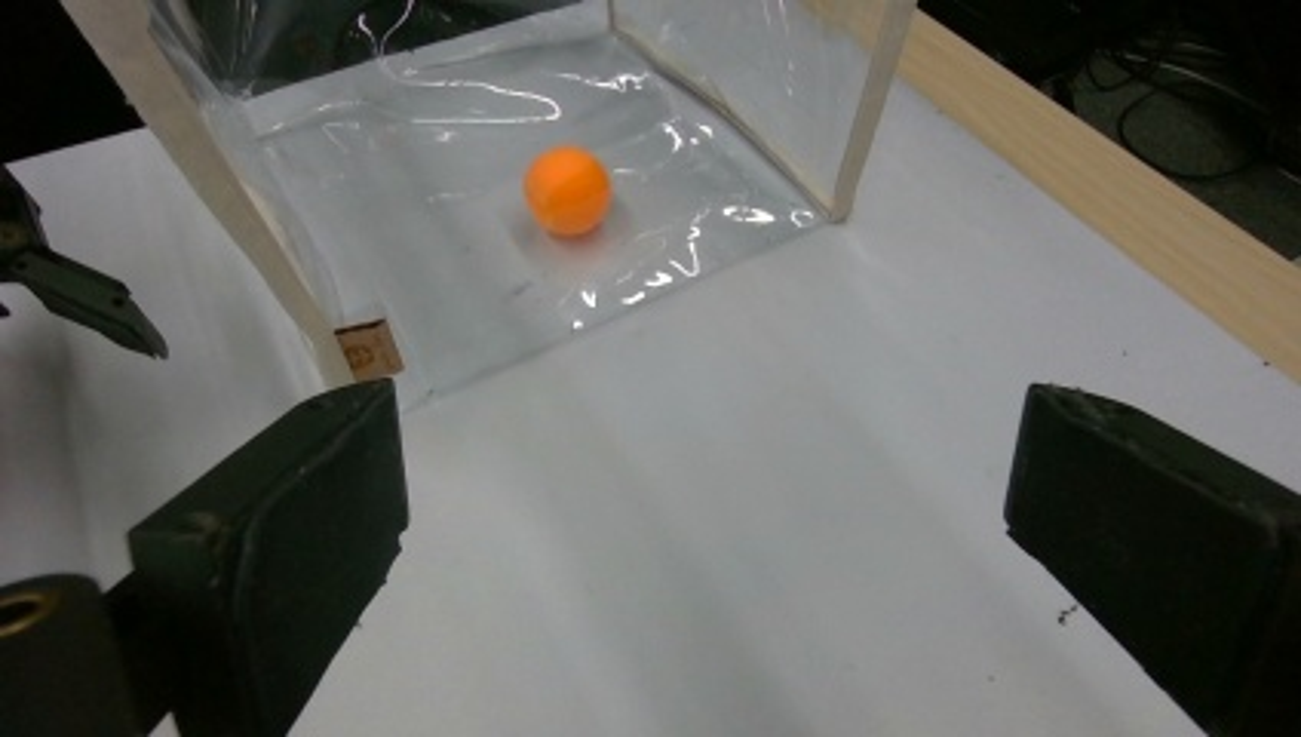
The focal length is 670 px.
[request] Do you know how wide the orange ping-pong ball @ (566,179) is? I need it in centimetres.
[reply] approximately 3.8 centimetres
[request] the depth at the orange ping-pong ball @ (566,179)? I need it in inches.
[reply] approximately 11.7 inches
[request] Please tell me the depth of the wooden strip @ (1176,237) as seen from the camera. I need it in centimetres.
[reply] approximately 35.6 centimetres
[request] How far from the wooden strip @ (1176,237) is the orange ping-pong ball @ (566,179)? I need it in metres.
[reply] approximately 0.327 metres
